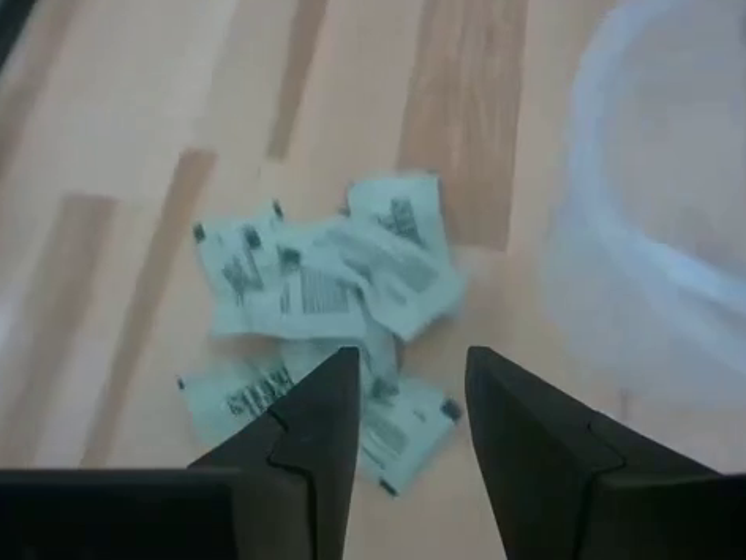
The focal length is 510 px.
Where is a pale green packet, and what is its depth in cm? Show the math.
Pixel: (411, 418)
Edges: (367, 476), (430, 386)
Size in the image = sqrt((430 - 367)**2 + (476 - 386)**2) = 110 px
Physical size ~ 3.6 cm
Depth = focal length * physical size / size in the image = 510 * 3.6 / 110 = 16.7 cm
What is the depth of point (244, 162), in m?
0.214
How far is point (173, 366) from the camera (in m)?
0.184
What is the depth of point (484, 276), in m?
0.188
